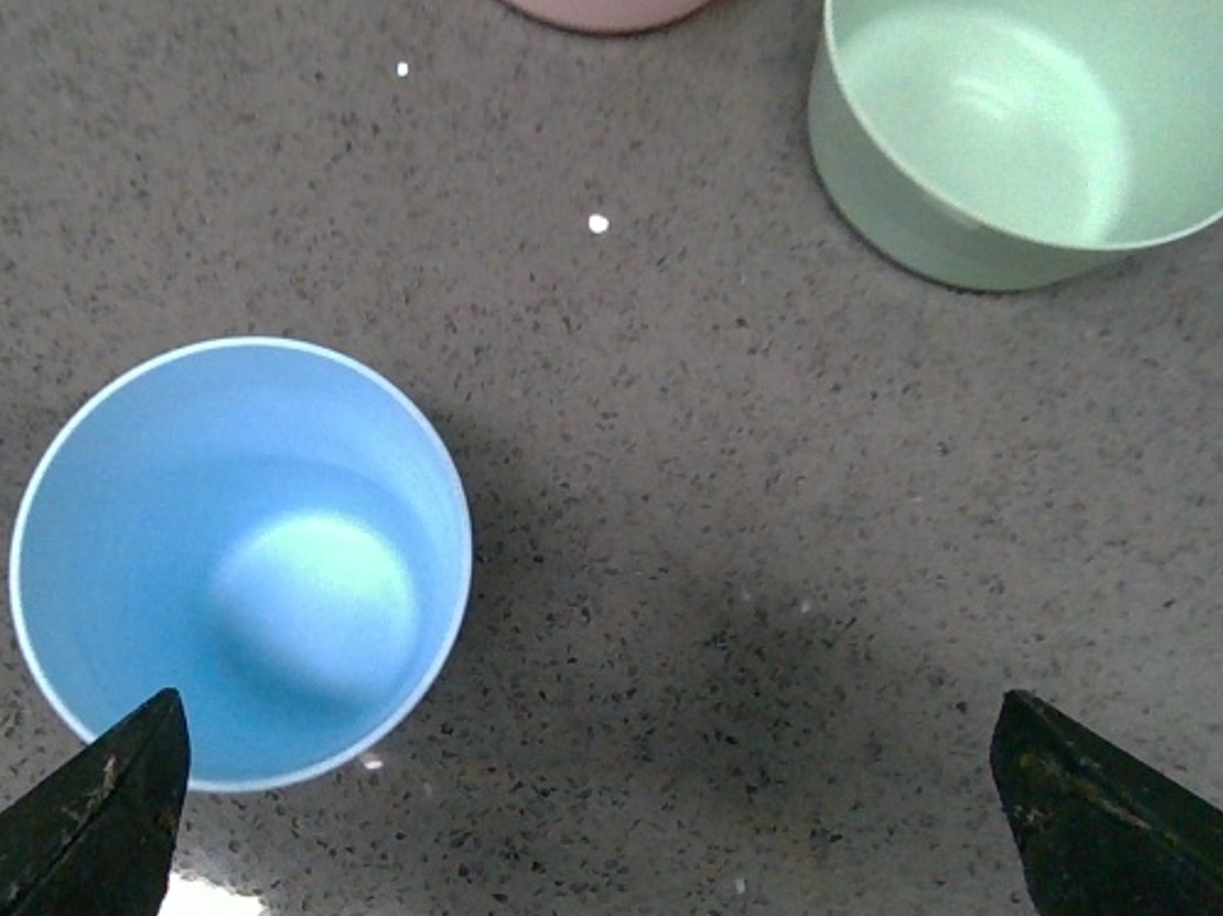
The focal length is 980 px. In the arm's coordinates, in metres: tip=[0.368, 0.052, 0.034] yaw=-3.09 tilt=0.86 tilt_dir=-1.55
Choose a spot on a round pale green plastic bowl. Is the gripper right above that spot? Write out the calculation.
Round pale green plastic bowl: pixel (1044, 99)
Where the gripper would land: (503, 784)
Error right in the image ≈ 0.158 m
Error up in the image ≈ 0.195 m
Image right, in the arm's axes = (cos(yaw), sin(yaw)) = (cos(-3.09), sin(-3.09)) = (-0.999, -0.052)
Image up, in the arm's axes = (-sin(yaw), cos(yaw)) = (0.052, -0.999)
Move = error right * image right + error up * image up = 0.158 * (-0.999, -0.052) + 0.195 * (0.052, -0.999) = (-0.148, -0.203) m
Goal = tip + move = (0.368, 0.052) + (-0.148, -0.203) = (0.220, -0.151) m
Distance to move = sqrt((-0.148)^2 + (-0.203)^2) = 0.251 m
Lined up (within 0.02 m)? 0.251 >= 0.02, so no
